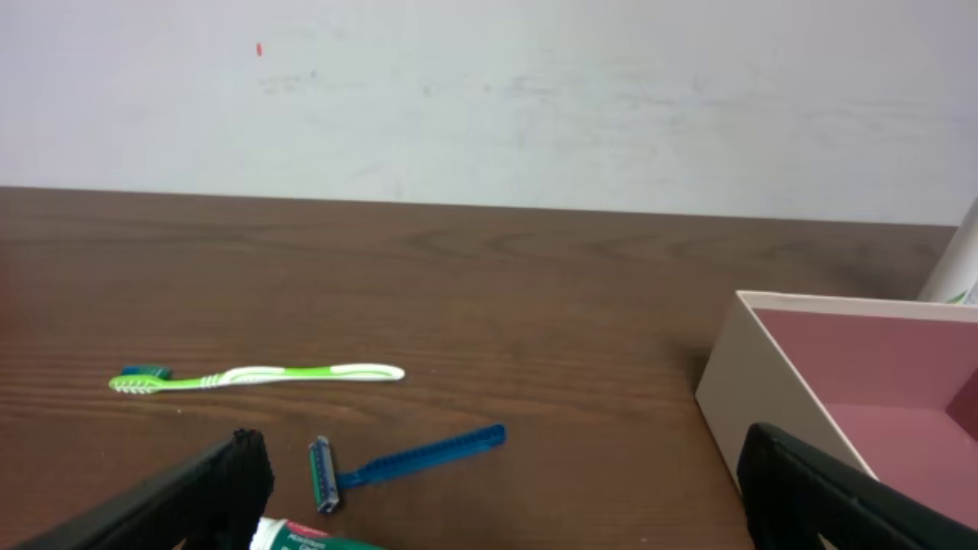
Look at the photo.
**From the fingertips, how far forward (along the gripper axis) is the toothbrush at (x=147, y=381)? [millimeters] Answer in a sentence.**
The fingertips would come level with the toothbrush at (x=147, y=381) after a forward move of 192 millimeters.

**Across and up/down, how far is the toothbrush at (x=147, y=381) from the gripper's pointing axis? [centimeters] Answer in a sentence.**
In the gripper's own frame, pointing the fingers straight at the toothbrush at (x=147, y=381) calls for a shift of 23.0 centimeters left and 13.5 centimeters down.

